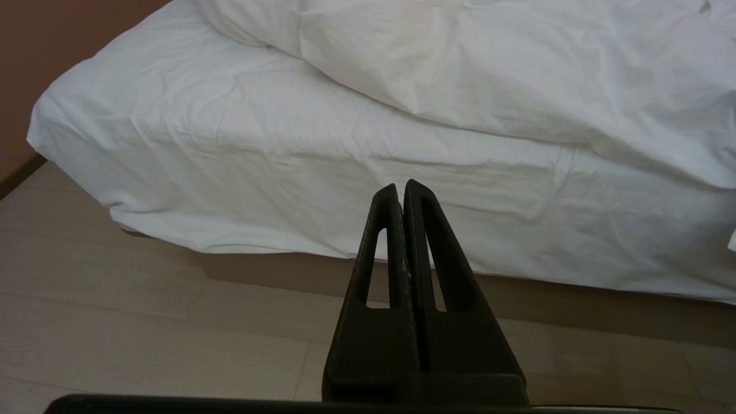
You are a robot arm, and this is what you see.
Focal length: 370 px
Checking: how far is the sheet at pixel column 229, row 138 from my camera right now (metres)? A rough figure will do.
0.60 m
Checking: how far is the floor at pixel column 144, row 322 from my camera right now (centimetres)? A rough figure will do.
97 cm
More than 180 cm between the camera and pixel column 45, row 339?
nope
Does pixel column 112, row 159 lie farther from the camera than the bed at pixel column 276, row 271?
nope
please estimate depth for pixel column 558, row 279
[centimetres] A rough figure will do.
63 cm
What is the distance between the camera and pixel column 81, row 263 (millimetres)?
1097 mm
